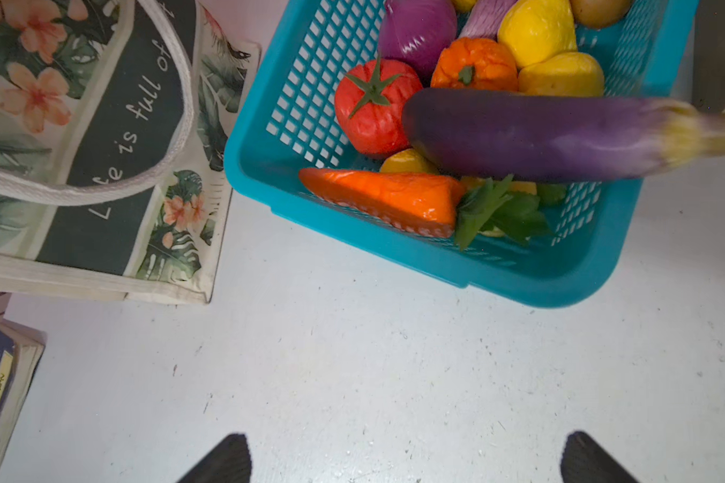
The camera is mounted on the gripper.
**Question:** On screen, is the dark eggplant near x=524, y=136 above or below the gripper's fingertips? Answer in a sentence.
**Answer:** In the photo, the dark eggplant near x=524, y=136 is above the gripper's fingertips.

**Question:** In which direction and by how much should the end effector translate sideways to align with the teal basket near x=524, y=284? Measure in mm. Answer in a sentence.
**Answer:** Measured left/right from the fingertips, the teal basket near x=524, y=284 sits 61 millimetres right.

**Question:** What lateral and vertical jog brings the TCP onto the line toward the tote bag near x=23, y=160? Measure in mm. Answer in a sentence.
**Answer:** Along its own axes, the gripper should go toward the tote bag near x=23, y=160 by 253 millimetres left and 28 millimetres up.

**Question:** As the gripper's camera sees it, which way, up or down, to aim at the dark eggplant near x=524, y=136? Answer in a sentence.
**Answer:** In image space, the end effector points at the dark eggplant near x=524, y=136 after moving up.

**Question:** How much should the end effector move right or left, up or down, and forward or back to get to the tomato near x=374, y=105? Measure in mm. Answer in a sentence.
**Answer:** Reaching the tomato near x=374, y=105 means the fingers travel 21 millimetres left, 53 millimetres up and 240 millimetres forward.

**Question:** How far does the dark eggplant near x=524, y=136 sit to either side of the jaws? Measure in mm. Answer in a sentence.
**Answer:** For the fingers to line up with the dark eggplant near x=524, y=136, the hand should shift 62 millimetres right.

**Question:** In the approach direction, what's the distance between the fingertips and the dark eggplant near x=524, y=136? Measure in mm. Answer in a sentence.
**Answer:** The along-axis distance from the fingertips to the dark eggplant near x=524, y=136 works out to 122 millimetres.

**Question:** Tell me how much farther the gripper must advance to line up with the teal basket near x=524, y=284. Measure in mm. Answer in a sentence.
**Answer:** For the fingertips to be even with the teal basket near x=524, y=284, the arm must advance 89 millimetres.

